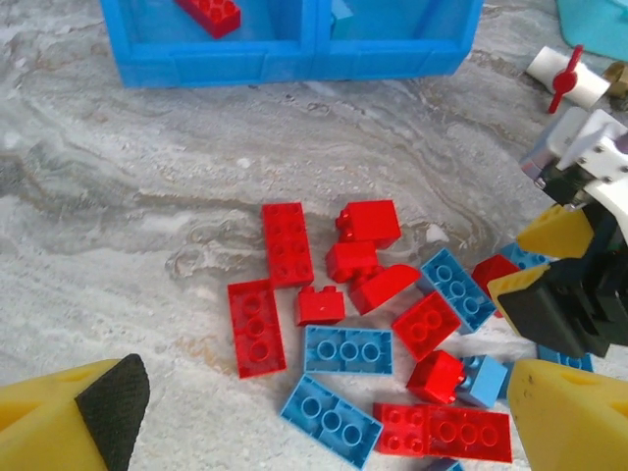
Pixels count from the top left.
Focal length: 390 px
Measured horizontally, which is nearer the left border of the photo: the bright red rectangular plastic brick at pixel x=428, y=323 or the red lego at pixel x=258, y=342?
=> the red lego
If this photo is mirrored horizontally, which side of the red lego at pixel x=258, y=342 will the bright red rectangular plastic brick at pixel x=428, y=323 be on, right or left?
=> left
